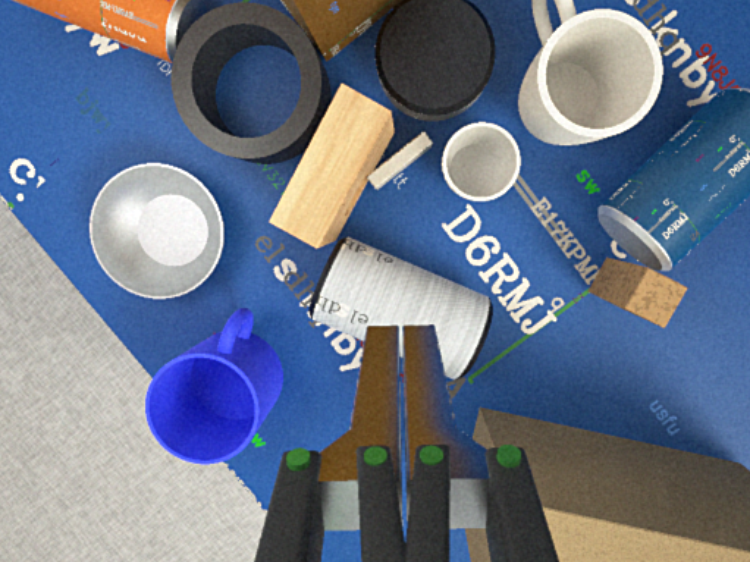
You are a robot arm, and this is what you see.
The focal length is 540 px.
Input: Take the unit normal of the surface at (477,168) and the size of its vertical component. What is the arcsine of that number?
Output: 90 deg
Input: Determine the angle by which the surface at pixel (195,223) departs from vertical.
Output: 90 deg
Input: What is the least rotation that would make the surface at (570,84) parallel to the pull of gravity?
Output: 90 deg
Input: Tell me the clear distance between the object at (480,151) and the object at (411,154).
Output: 0.4 inches
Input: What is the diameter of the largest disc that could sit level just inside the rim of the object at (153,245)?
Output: 3.8 inches
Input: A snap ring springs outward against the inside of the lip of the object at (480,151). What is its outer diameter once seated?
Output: 1.9 inches
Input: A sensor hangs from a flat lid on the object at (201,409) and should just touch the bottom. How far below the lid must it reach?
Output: 2.9 inches
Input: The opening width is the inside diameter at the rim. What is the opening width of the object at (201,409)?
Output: 2.9 inches
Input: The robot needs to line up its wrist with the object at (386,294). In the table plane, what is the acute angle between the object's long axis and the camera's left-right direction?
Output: 23 deg
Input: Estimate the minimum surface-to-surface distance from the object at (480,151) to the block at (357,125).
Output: 1.6 inches
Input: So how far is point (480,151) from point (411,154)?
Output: 2.4 inches
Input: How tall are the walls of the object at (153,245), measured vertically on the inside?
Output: 1.1 inches
